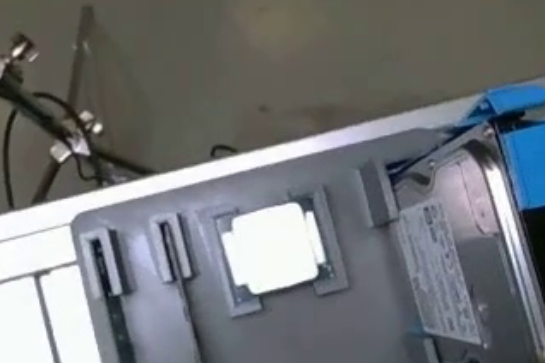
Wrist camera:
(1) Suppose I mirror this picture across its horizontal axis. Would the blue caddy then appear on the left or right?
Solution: right
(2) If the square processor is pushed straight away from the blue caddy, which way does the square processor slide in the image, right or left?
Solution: left
